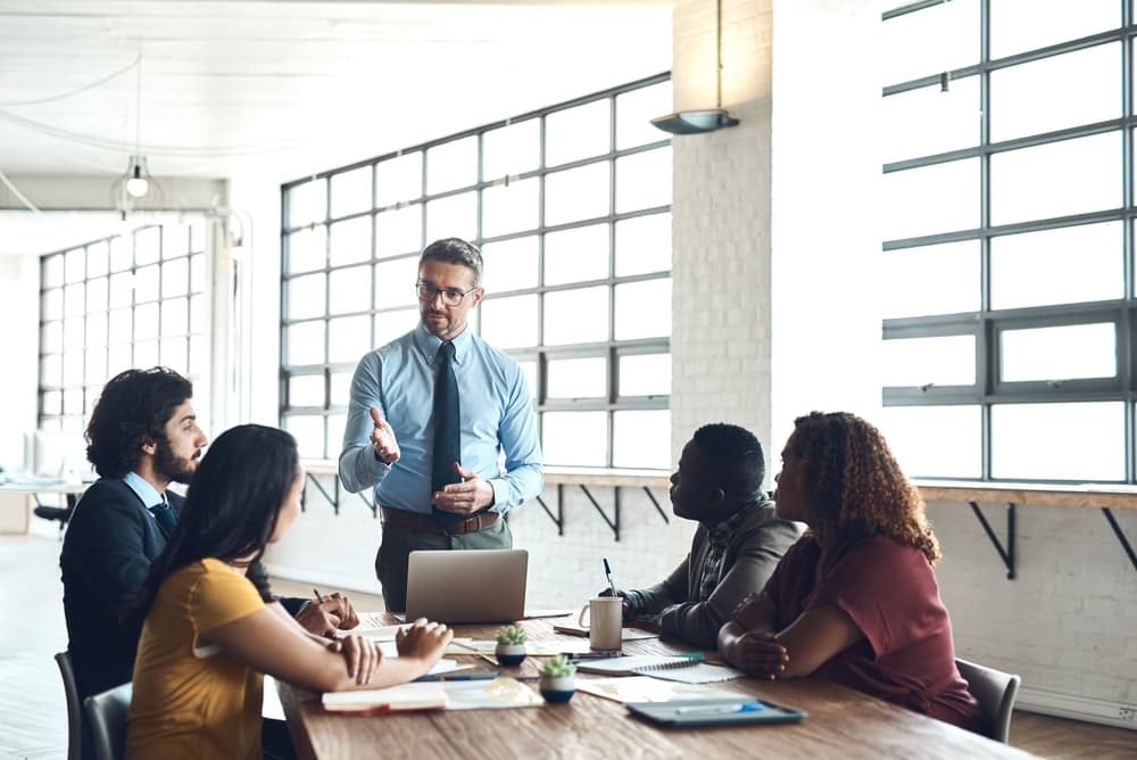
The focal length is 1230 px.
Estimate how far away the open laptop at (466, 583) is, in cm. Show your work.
Edges: (406, 589), (526, 586)
True span across the view ≈ 27.9 cm
Apparent span = √((526 − 406)² + (589 − 586)²) = 120 px
Distance from the camera = focal length × true span ÷ apparent span = 1230 × 27.9 ÷ 120 = 286.0 cm
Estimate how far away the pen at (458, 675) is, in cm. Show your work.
Edges: (419, 678), (501, 674)
True span across the view ≈ 14.7 cm
Apparent span = √((501 − 419)² + (678 − 674)²) = 82 px
Distance from the camera = focal length × true span ÷ apparent span = 1230 × 14.7 ÷ 82 = 220.5 cm
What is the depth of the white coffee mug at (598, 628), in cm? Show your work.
Edges: (601, 596), (601, 652)
True span across the view ≈ 11.5 cm
Apparent span = 652 − 596 = 56 px
Distance from the camera = focal length × true span ÷ apparent span = 1230 × 11.5 ÷ 56 = 252.6 cm
